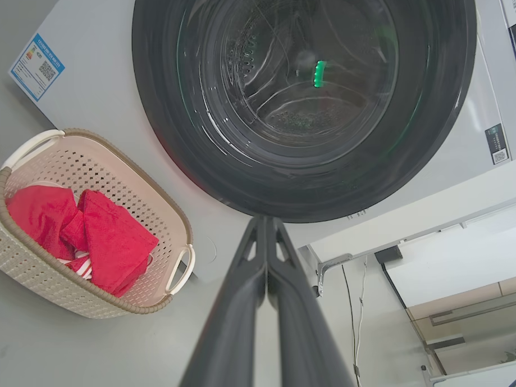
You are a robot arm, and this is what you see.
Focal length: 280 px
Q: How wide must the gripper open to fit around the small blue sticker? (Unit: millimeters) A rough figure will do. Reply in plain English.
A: roughly 70 mm
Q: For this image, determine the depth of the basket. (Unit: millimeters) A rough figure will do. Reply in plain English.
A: Close to 426 mm.
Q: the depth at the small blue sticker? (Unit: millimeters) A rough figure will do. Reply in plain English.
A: Maybe 454 mm.
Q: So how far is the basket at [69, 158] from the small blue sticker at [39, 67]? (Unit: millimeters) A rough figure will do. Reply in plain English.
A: roughly 183 mm
